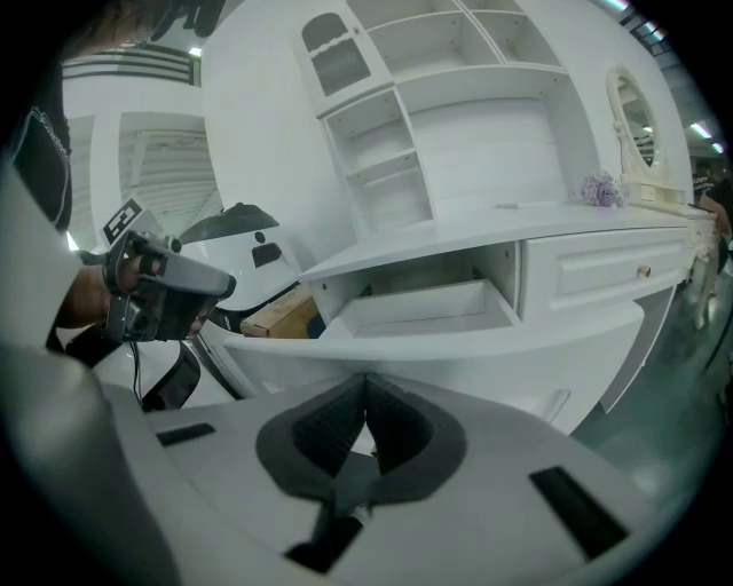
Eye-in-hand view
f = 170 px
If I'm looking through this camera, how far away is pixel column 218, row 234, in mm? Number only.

492

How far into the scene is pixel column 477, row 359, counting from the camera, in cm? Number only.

9.1

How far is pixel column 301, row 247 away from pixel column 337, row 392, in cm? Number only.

108.1

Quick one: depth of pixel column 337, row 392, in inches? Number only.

3.2

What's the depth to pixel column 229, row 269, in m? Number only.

0.524

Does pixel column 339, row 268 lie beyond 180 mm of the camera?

Yes

